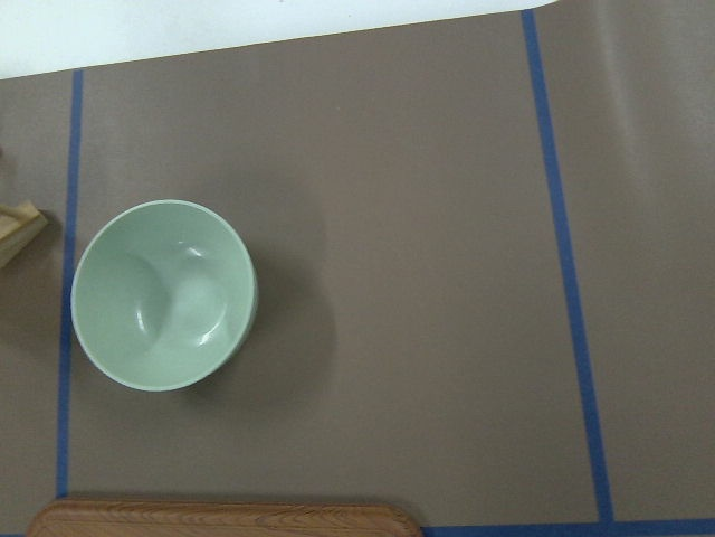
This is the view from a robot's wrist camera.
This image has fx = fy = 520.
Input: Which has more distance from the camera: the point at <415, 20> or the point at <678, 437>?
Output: The point at <415, 20>
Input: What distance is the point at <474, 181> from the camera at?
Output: 40.6 cm
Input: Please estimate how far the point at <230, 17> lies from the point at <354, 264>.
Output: 27.3 cm
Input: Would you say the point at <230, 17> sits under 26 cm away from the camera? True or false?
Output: False
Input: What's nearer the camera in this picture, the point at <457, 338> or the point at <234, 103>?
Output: The point at <457, 338>
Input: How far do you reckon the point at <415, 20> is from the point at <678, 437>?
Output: 38.8 cm
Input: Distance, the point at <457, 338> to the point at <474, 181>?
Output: 12.3 cm
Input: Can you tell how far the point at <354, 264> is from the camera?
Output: 40.6 cm
